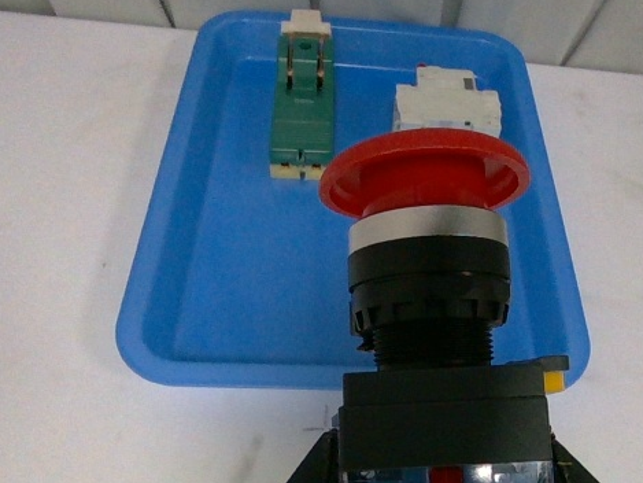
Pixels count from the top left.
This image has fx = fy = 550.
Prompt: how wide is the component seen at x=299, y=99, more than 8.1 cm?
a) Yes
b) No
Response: b

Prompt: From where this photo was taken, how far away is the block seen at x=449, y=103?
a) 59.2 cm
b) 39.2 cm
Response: b

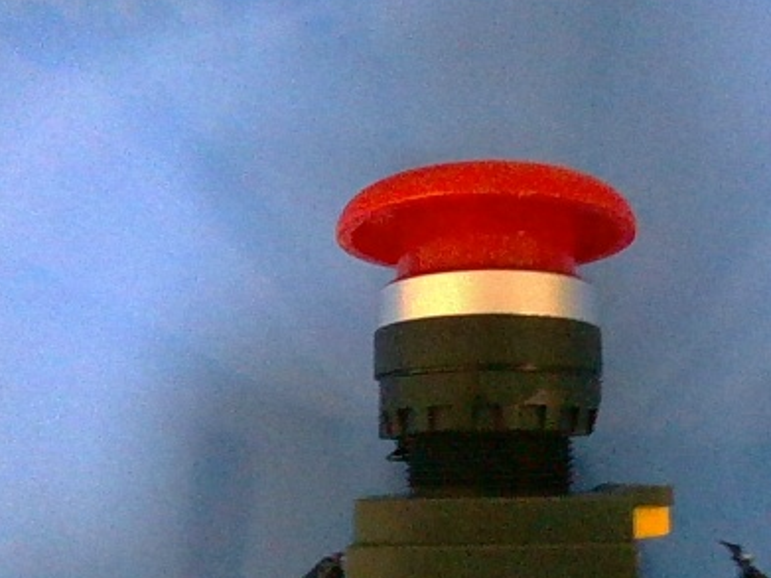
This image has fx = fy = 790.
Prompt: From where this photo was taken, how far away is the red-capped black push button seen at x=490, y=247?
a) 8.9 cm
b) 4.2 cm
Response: a

